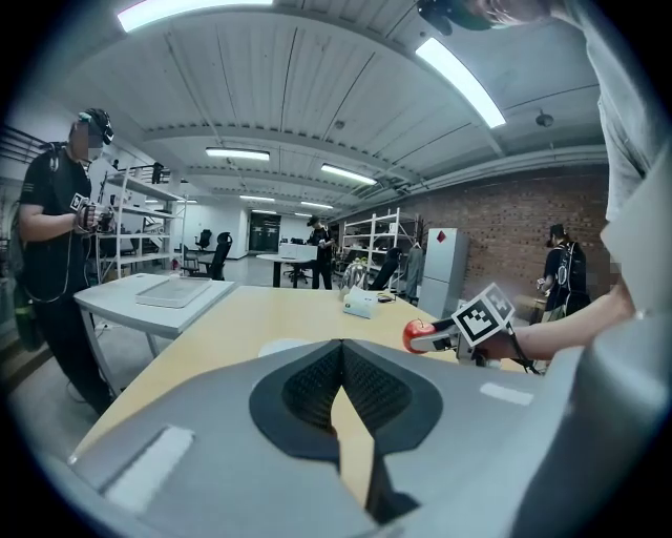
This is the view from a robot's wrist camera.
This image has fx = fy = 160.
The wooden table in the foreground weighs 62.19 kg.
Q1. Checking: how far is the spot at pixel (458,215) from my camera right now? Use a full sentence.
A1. The spot at pixel (458,215) sits 2.46 meters from the camera.

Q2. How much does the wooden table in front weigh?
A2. 62.19 kg

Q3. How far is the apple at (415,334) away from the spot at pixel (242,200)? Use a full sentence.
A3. The vector from the apple at (415,334) to the spot at pixel (242,200) has a length of 6.03 meters.

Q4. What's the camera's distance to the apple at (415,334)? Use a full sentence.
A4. Looking through the camera, the apple at (415,334) is about 0.32 meters away.

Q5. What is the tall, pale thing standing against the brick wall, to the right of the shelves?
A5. A refrigerator or tall cabinet.

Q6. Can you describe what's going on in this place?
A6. Several people wearing dark clothes and head-mounted gear are standing around a large indoor workspace with tables, white shelving and a brick wall. In the foreground, a gripper hovers near a light wooden table while someone's arm with a square black-and-white marker at the wrist reaches over it.

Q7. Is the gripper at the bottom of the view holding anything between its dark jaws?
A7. No, nothing.

